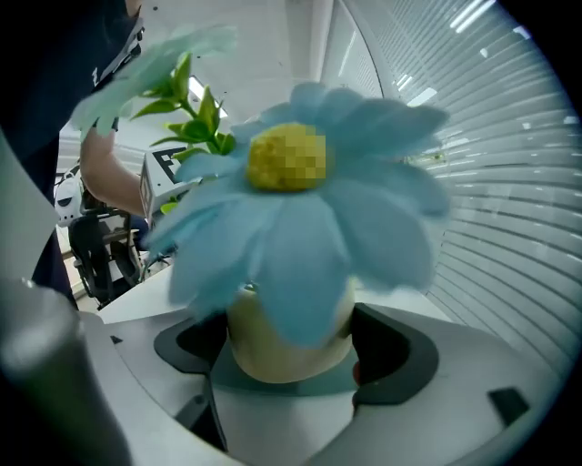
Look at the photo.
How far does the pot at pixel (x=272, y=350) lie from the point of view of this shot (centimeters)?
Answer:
~6.5 cm.
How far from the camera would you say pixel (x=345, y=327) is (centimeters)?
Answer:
~7.9 cm.
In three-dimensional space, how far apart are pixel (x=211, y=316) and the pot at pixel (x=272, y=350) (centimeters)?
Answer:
~4.3 cm.
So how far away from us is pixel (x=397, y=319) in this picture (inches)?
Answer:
~2.3 in.
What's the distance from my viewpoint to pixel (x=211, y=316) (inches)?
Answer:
~2.8 in.
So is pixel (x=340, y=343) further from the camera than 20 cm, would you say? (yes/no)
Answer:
No.
